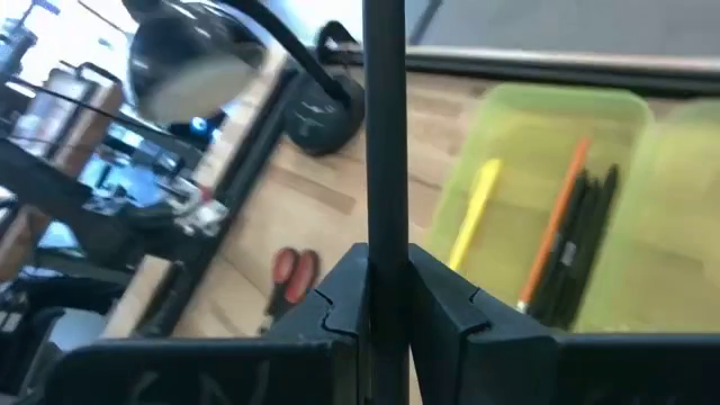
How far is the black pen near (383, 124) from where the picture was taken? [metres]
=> 0.086
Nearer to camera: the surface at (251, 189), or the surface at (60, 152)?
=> surface at (251, 189)
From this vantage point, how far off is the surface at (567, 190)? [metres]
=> 0.317
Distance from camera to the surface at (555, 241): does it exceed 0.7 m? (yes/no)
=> no
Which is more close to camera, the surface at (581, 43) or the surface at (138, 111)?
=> surface at (138, 111)
